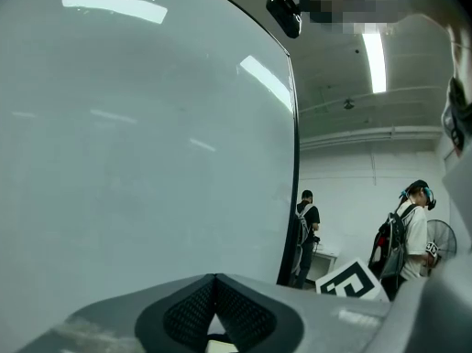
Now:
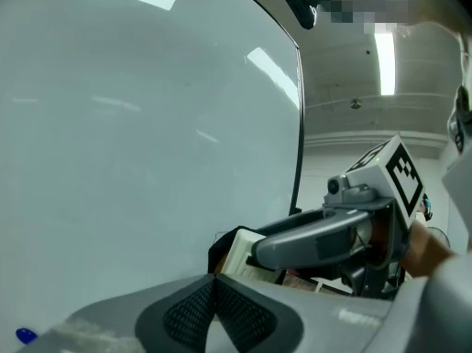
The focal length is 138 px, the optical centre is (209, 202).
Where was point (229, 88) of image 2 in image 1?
[221, 98]
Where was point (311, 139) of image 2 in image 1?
[306, 142]
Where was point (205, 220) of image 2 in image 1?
[202, 234]
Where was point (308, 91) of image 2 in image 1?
[301, 96]
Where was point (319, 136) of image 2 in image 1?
[314, 139]
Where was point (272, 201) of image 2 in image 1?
[272, 205]
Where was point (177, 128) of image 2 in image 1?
[170, 143]
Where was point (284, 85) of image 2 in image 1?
[277, 90]
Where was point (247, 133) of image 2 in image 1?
[242, 142]
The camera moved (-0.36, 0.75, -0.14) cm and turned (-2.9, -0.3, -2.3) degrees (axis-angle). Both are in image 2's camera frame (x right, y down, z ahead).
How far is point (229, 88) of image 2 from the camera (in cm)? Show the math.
In image 1: (221, 98)
Lens distortion: too large to triangulate
Depth by eye ≈ 15.6 cm
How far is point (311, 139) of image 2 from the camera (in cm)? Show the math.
In image 1: (306, 142)
Lens distortion: too large to triangulate
Depth by eye ≈ 217.7 cm
